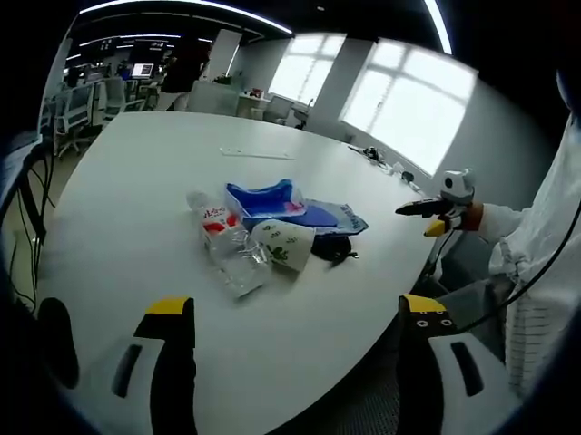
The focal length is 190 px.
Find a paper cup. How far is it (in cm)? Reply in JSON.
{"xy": [284, 243], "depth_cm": 24.6}
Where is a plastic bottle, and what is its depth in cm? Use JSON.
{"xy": [227, 245], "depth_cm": 21.5}
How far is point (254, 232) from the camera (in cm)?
25.3
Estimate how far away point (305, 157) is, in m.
0.778
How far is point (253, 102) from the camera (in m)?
3.041
